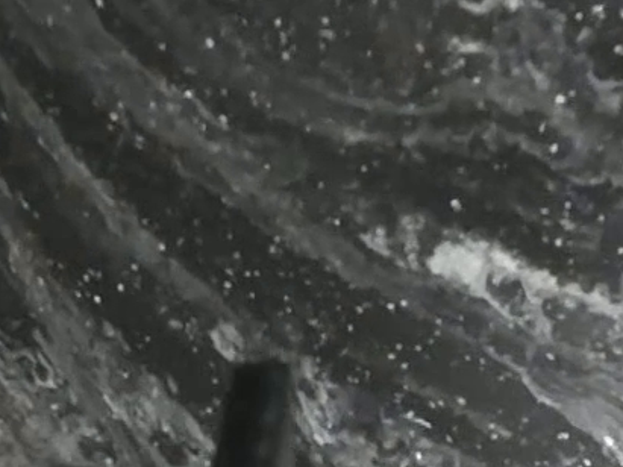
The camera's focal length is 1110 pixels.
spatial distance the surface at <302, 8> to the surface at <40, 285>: 9.2 cm.
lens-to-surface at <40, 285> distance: 27.1 cm.
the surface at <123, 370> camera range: 27.1 cm.
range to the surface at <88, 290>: 26.9 cm.
